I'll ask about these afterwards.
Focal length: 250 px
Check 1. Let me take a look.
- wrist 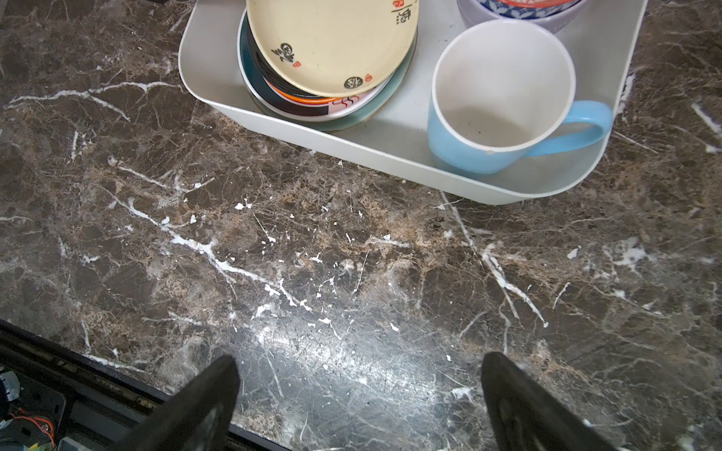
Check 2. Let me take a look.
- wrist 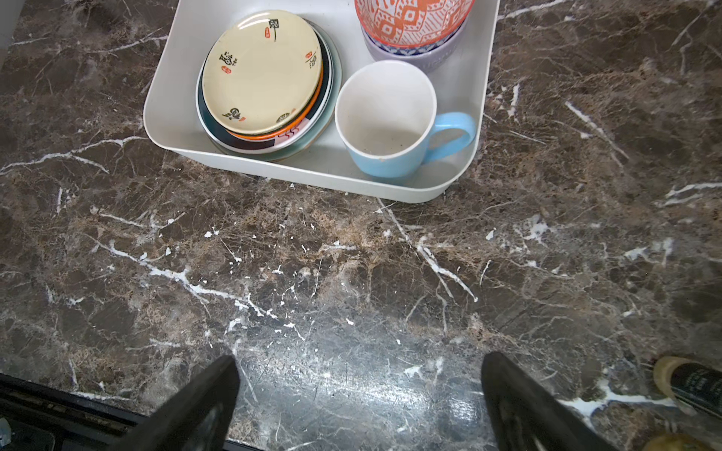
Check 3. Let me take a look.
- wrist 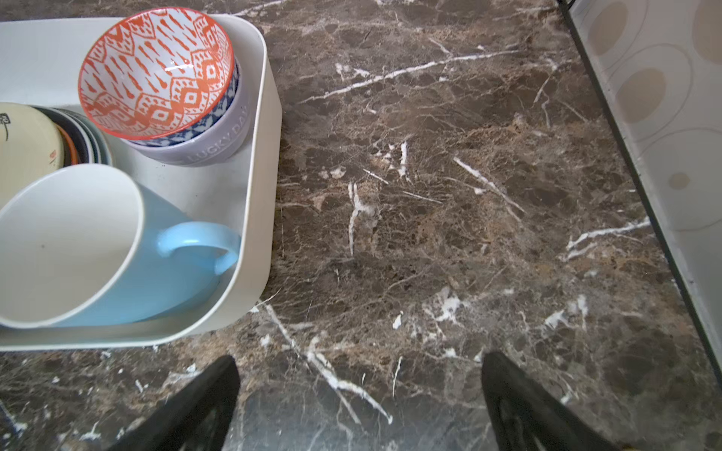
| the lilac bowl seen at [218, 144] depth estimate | 21.2 centimeters |
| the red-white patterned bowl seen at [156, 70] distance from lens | 23.3 centimeters |
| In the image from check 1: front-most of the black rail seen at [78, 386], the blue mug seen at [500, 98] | The blue mug |
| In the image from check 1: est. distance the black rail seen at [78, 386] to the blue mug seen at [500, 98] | 55.2 centimeters |
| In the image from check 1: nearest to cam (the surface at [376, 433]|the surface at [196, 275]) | The surface at [376, 433] |
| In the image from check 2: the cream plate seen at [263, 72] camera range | 32.5 centimeters |
